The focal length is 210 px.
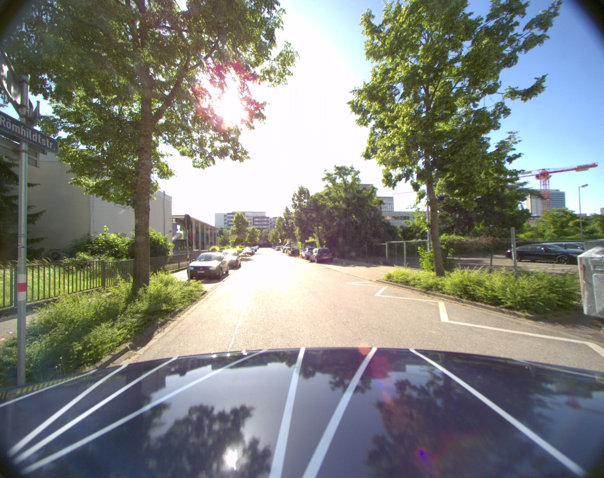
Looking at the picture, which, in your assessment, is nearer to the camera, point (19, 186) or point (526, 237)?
point (19, 186)

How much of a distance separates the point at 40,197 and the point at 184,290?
47.2ft

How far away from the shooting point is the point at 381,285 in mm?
9312

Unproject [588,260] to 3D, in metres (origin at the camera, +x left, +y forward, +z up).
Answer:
(-4.78, 3.55, -0.32)

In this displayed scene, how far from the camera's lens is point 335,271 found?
15191mm

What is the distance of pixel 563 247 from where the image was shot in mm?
6687

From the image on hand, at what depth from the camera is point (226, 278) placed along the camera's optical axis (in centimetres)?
1275

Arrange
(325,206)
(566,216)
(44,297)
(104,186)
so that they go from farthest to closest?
(566,216), (325,206), (44,297), (104,186)

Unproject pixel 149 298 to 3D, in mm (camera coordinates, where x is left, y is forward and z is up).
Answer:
(3730, 5155, -1395)

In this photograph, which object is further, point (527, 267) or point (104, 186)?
point (527, 267)

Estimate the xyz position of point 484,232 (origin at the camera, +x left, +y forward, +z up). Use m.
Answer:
(-28.24, 33.01, 1.33)

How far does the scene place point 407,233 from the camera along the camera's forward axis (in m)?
31.9

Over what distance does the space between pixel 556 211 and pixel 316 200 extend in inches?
2127

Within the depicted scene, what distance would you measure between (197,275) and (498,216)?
39184mm

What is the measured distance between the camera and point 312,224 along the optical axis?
28534 millimetres

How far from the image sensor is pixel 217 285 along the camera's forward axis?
34.3 feet

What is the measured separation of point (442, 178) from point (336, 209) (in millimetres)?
19372

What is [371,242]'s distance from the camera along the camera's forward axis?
26725 mm

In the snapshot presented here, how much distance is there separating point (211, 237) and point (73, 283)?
47658mm

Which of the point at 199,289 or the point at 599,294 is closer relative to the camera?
the point at 599,294

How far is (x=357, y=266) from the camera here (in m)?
16.7

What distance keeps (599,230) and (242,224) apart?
62632mm

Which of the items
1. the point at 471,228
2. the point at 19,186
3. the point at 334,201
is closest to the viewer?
the point at 19,186
